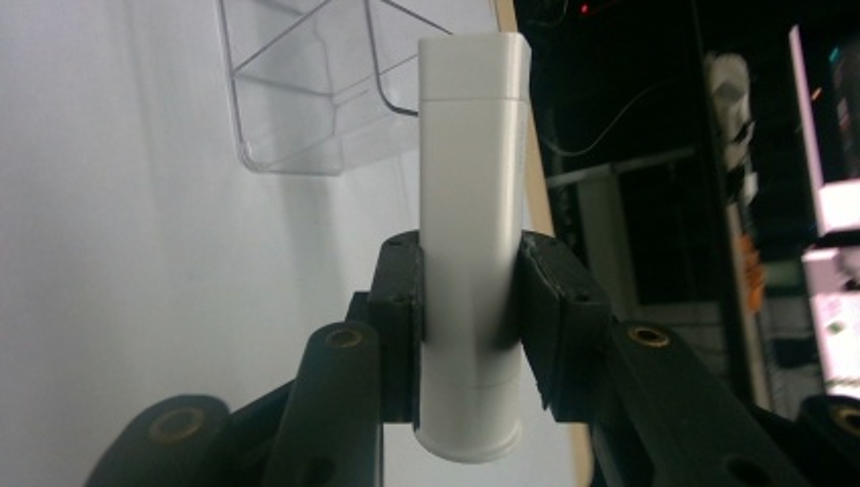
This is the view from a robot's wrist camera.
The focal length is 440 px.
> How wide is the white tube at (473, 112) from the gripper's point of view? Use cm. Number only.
1.7
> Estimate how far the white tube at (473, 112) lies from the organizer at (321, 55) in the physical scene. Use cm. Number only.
9.9
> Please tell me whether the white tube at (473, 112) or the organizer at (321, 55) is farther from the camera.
organizer
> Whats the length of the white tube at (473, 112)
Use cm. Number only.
7.9
